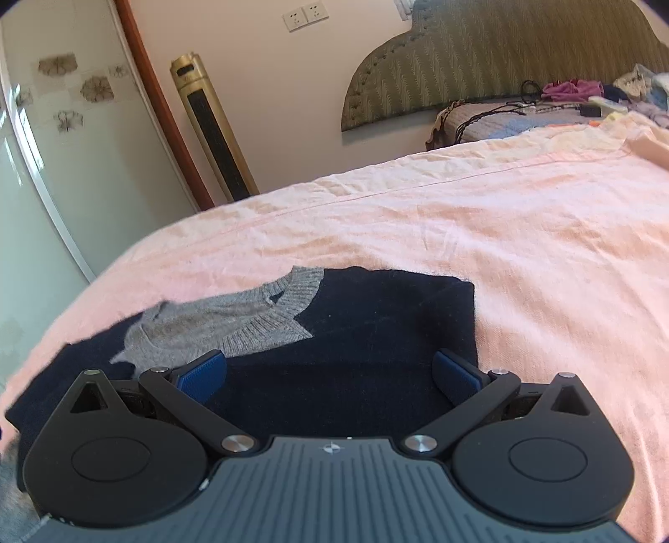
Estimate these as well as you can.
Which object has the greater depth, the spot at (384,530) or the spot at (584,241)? The spot at (584,241)
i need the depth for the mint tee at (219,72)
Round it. Not in the image
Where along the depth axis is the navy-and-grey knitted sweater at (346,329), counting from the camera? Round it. 0.18m
